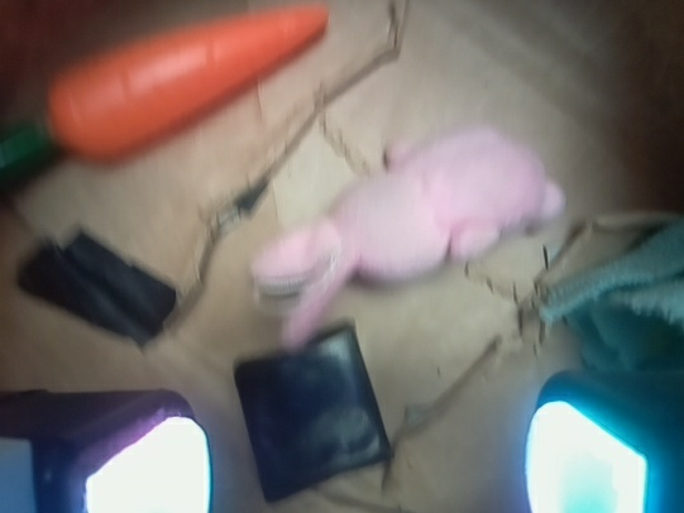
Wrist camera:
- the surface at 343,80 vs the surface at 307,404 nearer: The surface at 307,404
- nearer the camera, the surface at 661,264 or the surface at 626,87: The surface at 661,264
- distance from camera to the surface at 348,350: 13.1 cm
